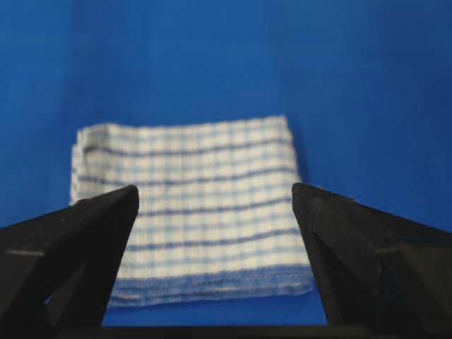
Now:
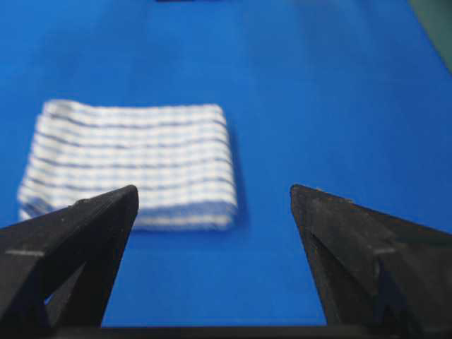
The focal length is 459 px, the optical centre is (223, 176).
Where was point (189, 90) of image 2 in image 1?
[243, 88]
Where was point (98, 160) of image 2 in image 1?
[146, 204]
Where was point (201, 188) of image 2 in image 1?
[272, 244]
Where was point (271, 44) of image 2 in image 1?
[337, 10]
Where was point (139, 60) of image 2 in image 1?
[180, 47]
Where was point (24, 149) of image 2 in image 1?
[59, 190]
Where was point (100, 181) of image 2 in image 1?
[151, 235]
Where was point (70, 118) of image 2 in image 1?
[108, 147]
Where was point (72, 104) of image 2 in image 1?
[109, 128]
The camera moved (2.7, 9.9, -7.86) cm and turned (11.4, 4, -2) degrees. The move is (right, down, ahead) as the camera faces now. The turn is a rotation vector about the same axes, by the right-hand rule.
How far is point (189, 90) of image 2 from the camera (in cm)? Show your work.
In image 1: (243, 88)
Lens distortion: small
Corrected for the turn = (243, 88) rotated by (-11.4, -4, 2) degrees = (212, 181)
Parallax in y = 181 − 90 = 91 px
Pixels from centre = 181 − 176 = 5 px
Depth = (focal length × move down − pixels from centre × move ahead) / parallax = (459 × 9.9 − 5 × (-7.86)) / 91 = (4544.1 − (-39.3)) / 91 = 4583.4 / 91 = 50.4 cm
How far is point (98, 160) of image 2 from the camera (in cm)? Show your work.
In image 1: (146, 204)
Lens distortion: small
Corrected for the turn = (146, 204) rotated by (-11.4, -4, 2) degrees = (107, 296)
Parallax in y = 296 − 160 = 136 px
Pixels from centre = 296 − 176 = 120 px
Depth = (focal length × move down − pixels from centre × move ahead) / parallax = (459 × 9.9 − 120 × (-7.86)) / 136 = (4544.1 − (-943.2)) / 136 = 5487.3 / 136 = 40.3 cm
